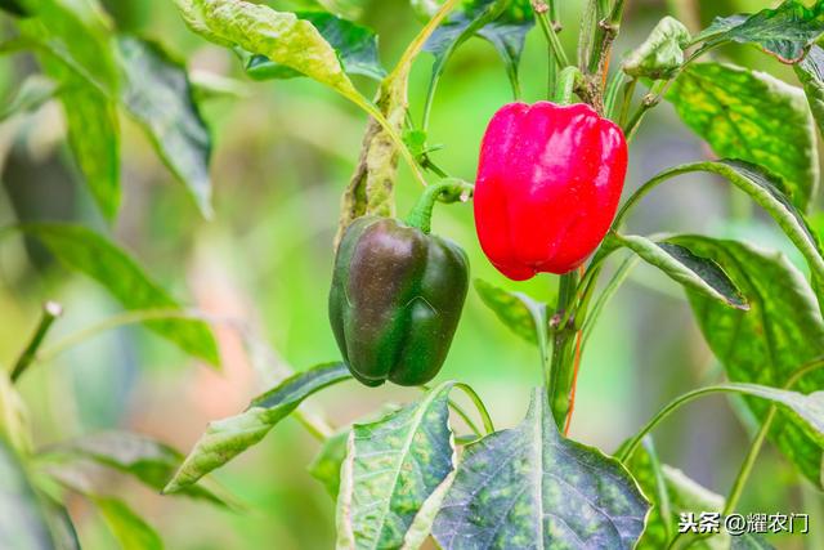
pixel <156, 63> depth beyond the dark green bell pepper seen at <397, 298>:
28.2 cm.
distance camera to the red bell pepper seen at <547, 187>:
82.3 cm.
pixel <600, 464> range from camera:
82.4 cm.
